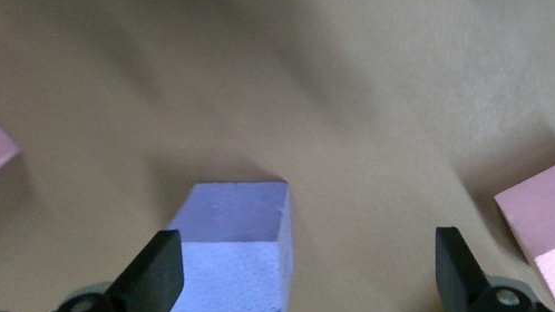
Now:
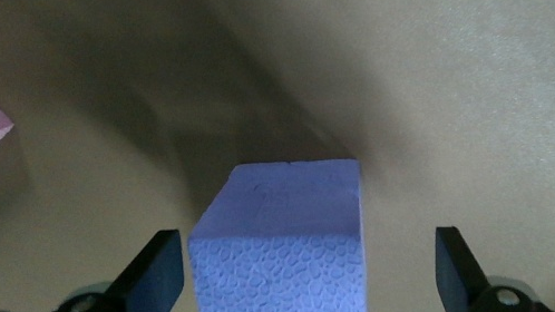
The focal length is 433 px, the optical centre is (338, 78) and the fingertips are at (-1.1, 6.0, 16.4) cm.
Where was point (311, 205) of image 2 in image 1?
[246, 219]
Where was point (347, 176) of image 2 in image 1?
[277, 196]
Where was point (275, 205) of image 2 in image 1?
[222, 218]
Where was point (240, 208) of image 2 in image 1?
[196, 219]
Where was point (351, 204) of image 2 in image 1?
[273, 219]
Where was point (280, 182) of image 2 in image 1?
[227, 199]
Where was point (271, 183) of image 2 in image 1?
[220, 200]
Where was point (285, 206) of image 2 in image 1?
[229, 219]
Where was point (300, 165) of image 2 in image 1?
[244, 186]
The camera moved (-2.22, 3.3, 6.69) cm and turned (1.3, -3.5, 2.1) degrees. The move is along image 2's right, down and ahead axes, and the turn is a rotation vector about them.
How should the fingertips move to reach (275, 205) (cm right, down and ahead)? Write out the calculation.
Same point in image 1: (222, 218)
Lens distortion: small
Without the rotation = (222, 218) rotated by (-1.3, 3.5, -2.1) degrees = (254, 231)
Shift in y = 231 − 205 = 26 px
Pixels from centre = 231 − 78 = 153 px
Depth = (focal length × move down − pixels from centre × move ahead) / shift = (433 × 3.3 − 153 × 6.69) / 26 = (1428.9 − 1023.57) / 26 = 405.33 / 26 = 15.6 cm
Right of the camera = (x − centre x) × depth / focal length = (275 − 338) × 15.6 / 433 = -2.3 cm
Down from the camera = (y − centre y) × depth / focal length = (205 − 78) × 15.6 / 433 = 4.6 cm
From the fingertips = (right, down, depth) − fingertips = (-2.3, 4.6, 15.6) − (-1.1, 6.0, 16.4) = (-1.2, -1.4, -0.8) cm
Would the fingertips close on that exact spot? maybe
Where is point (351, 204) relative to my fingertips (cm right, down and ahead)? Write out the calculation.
Same point in image 1: (273, 219)
Lens distortion: small
Without the rotation = (273, 219) rotated by (-1.3, 3.5, -2.1) degrees = (305, 231)
Shift in x = 305 − 351 = -46 px
Pixels from centre = 305 − 338 = -33 px
Depth = (focal length × move right − pixels from centre × move ahead) / shift = (433 × (-2.22) − (-33) × 6.69) / (-46) = (-961.26 − (-220.77)) / (-46) = -740.49 / (-46) = 16.1 cm
Right of the camera = (x − centre x) × depth / focal length = (351 − 338) × 16.1 / 433 = 0.5 cm
Down from the camera = (y − centre y) × depth / focal length = (204 − 78) × 16.1 / 433 = 4.7 cm
From the fingertips = (right, down, depth) − fingertips = (0.5, 4.7, 16.1) − (-1.1, 6.0, 16.4) = (1.6, -1.3, -0.3) cm
Would the fingertips close on that exact spot? maybe
